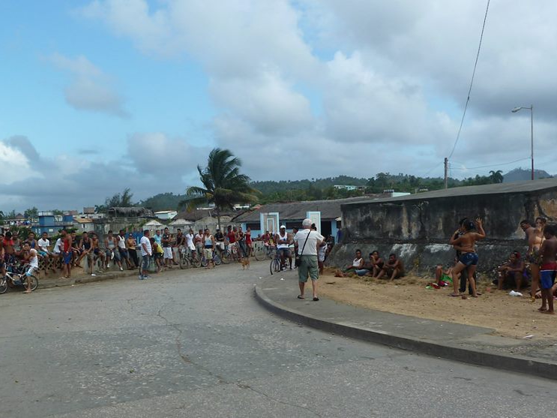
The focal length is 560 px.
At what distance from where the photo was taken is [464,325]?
8819 millimetres

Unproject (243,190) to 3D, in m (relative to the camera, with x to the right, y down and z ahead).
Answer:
(-2.60, -1.38, 41.23)

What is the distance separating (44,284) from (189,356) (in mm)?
12791

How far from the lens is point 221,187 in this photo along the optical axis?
133ft

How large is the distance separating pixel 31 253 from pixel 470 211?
42.2 feet

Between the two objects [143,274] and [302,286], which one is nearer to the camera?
[302,286]

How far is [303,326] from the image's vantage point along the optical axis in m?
9.85

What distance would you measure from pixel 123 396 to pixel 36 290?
13262mm

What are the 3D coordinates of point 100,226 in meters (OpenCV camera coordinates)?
(-14.98, 1.45, 46.89)

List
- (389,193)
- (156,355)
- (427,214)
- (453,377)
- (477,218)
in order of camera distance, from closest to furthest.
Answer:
(453,377)
(156,355)
(477,218)
(427,214)
(389,193)

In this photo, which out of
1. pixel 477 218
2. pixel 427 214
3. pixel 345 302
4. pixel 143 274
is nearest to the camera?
pixel 345 302

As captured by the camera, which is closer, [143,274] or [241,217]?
[143,274]

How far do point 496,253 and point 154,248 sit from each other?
511 inches

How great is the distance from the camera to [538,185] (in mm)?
14888

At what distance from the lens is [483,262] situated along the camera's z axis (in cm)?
1406

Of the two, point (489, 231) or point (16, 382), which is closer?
point (16, 382)

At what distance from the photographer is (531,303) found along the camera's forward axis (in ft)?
36.1

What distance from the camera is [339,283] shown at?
1558 cm

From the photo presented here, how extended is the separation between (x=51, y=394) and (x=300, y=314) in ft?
17.1

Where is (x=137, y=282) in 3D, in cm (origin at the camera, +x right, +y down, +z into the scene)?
(-474, 247, 1878)

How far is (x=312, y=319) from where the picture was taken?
976 centimetres

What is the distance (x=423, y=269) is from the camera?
1538cm

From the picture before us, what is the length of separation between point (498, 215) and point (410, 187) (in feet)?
216
